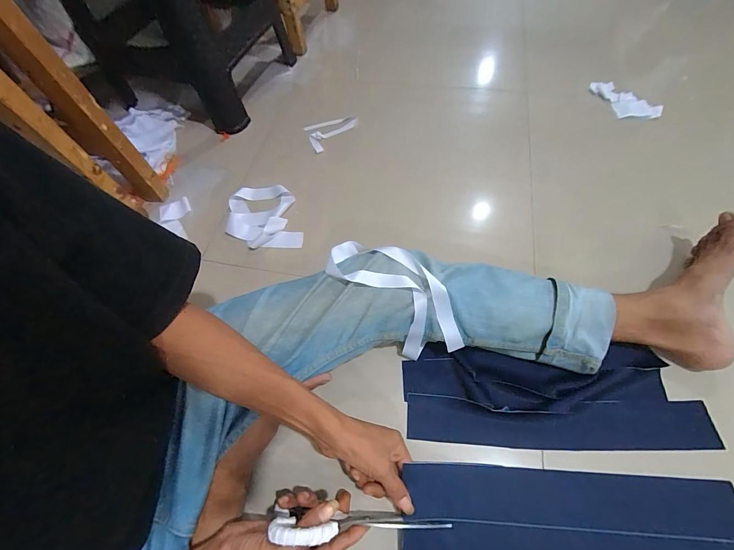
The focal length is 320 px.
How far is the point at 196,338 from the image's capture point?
1.112 feet

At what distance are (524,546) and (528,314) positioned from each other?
272 mm

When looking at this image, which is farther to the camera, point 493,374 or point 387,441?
point 493,374

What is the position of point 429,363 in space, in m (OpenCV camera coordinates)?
(0.093, 0.132, 0.478)

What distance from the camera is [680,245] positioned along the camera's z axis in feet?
1.90

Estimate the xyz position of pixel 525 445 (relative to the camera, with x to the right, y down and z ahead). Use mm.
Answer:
(206, 222, 419)

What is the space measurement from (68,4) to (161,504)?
1035mm

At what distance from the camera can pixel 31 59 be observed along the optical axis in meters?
0.46

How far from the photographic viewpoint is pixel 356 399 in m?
0.46

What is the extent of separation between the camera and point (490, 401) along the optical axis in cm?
43.8

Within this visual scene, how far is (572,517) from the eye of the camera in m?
0.38

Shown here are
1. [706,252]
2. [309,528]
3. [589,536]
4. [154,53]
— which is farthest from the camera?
[154,53]

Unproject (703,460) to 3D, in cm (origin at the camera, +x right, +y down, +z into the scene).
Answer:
(42.8, 23.6, 41.0)

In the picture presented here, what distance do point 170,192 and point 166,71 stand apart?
32.0cm

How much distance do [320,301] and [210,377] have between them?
151 millimetres

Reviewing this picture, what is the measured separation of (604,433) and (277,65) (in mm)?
1203

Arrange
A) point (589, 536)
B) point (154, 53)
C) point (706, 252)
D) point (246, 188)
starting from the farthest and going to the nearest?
point (154, 53) → point (246, 188) → point (706, 252) → point (589, 536)

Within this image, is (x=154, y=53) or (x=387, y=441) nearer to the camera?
(x=387, y=441)

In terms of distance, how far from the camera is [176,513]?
0.34m

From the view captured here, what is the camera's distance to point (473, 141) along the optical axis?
1059 millimetres

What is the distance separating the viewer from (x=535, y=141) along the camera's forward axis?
973mm

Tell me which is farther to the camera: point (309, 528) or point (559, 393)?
point (559, 393)

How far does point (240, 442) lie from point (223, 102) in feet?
2.54
